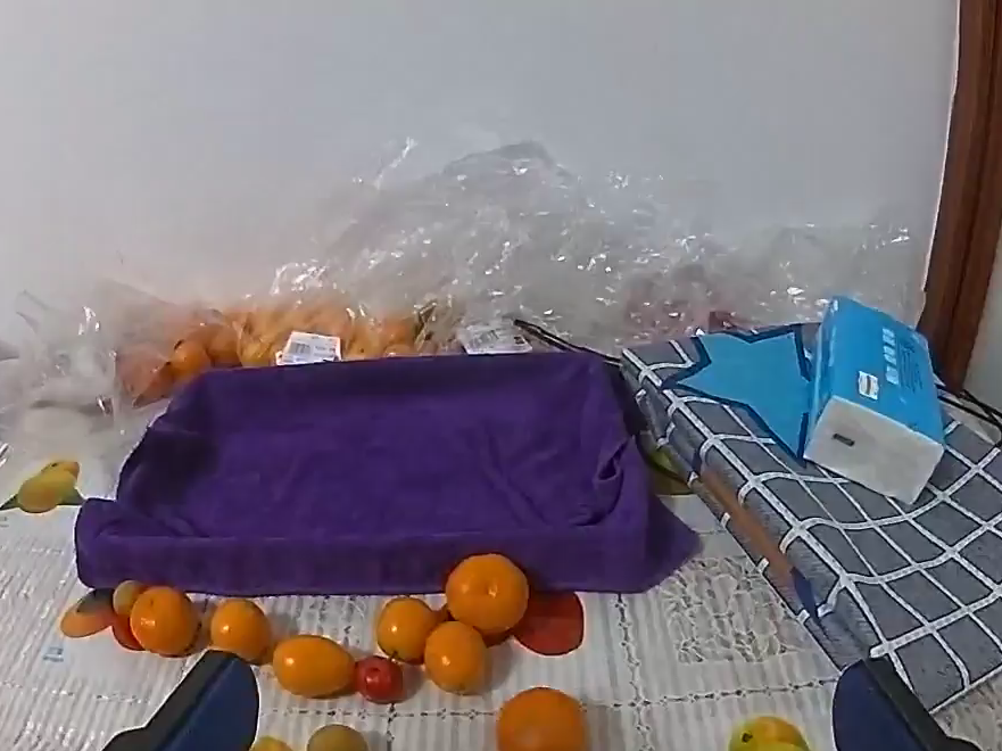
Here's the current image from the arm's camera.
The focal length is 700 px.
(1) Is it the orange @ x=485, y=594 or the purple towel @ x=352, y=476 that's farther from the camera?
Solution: The purple towel
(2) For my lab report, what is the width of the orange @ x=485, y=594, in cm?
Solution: Roughly 4 cm
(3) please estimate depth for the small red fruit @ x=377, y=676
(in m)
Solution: Roughly 0.33 m
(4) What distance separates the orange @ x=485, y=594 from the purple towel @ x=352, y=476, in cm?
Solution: Roughly 17 cm
